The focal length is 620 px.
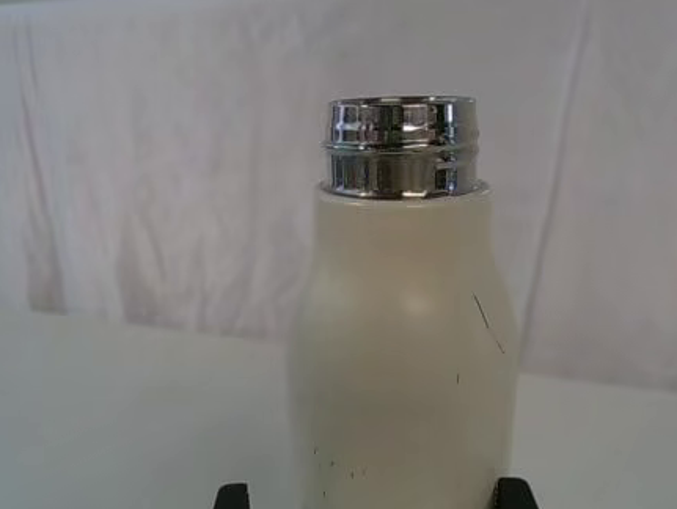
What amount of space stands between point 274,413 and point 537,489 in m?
0.190

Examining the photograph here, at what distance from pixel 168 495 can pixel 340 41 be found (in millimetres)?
374

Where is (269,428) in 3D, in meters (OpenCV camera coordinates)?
(-0.048, 0.121, 0.425)

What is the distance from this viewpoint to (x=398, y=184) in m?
0.146

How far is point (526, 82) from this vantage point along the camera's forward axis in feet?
1.565

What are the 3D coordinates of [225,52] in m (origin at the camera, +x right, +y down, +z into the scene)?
(-0.101, -0.179, 0.566)

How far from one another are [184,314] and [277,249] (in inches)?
5.58

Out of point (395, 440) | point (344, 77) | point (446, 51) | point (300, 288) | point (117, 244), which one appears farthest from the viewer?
point (117, 244)

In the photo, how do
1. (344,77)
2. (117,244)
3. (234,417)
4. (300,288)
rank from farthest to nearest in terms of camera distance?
(117,244) → (300,288) → (344,77) → (234,417)

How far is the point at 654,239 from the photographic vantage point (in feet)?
1.554

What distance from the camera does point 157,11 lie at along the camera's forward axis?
0.581 m

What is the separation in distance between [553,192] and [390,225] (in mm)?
381

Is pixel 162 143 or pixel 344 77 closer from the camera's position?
pixel 344 77

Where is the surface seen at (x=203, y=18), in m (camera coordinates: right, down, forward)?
(-0.120, -0.209, 0.566)

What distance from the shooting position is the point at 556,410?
0.428 metres

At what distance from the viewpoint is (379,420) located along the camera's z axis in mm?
150

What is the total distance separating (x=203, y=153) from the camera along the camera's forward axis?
601 mm

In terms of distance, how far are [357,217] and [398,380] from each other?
4.0 centimetres

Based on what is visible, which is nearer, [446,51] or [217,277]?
[446,51]

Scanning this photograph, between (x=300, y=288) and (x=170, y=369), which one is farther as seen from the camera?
(x=300, y=288)

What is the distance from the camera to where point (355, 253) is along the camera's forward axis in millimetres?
149

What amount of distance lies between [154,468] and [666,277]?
15.86 inches

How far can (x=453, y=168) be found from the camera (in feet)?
0.490
